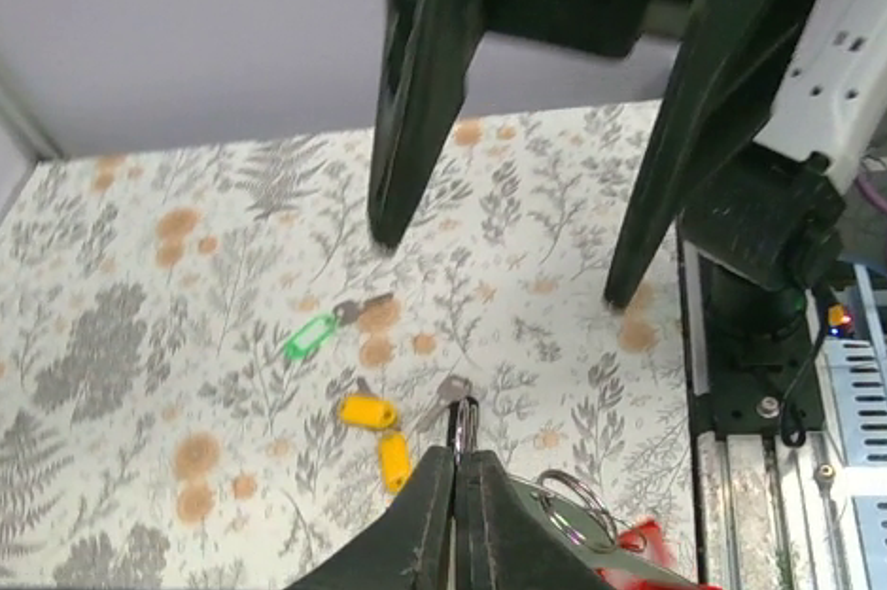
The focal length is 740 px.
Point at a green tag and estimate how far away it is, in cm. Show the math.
Location: (307, 339)
Edge pixels: (288, 356), (333, 317)
Span in pixels = √((333 - 288)² + (356 - 317)²) = 60 px
Physical span ≈ 5.0 cm
Distance = focal length · physical span / span in pixels = 740 · 5.0 / 60 = 61.7 cm
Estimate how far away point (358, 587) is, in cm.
7.8
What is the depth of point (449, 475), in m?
0.123
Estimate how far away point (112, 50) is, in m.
0.768
